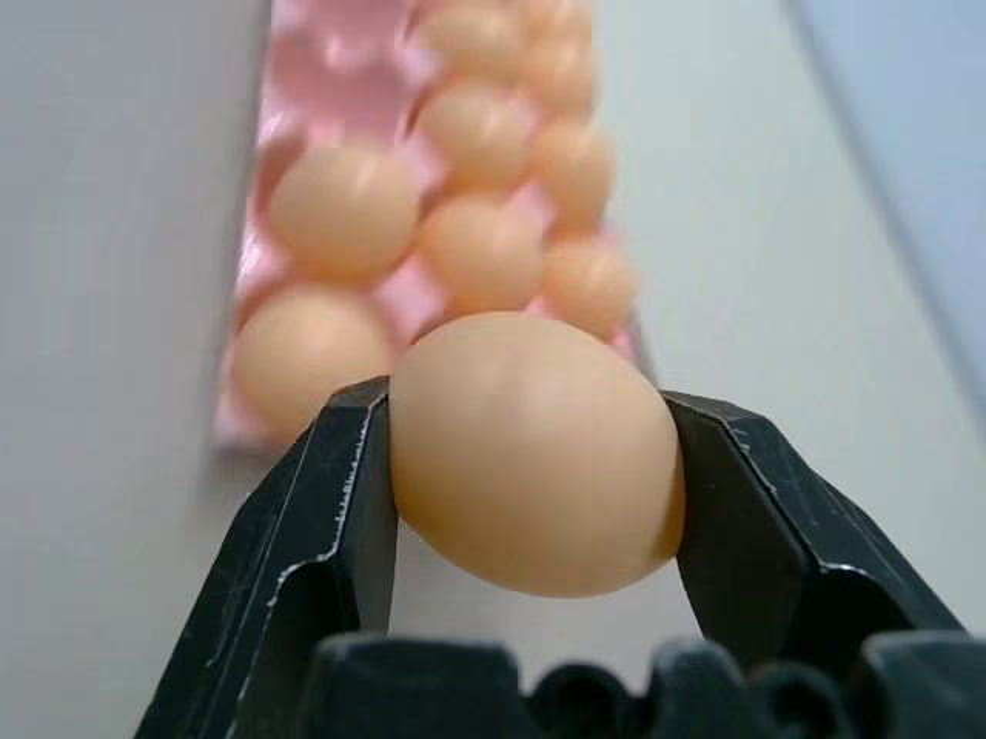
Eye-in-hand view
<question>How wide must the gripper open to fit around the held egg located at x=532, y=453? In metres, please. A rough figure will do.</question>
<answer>approximately 0.04 metres</answer>
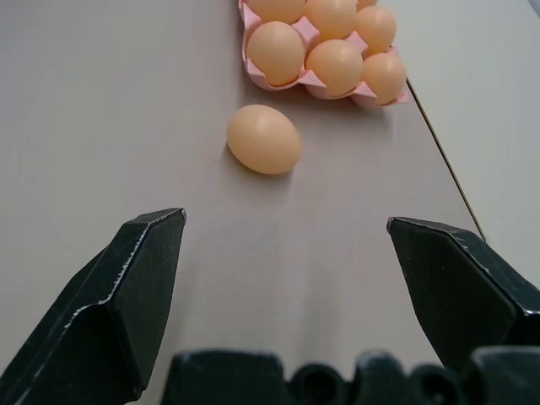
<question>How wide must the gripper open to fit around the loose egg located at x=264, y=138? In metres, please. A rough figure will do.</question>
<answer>approximately 0.05 metres</answer>
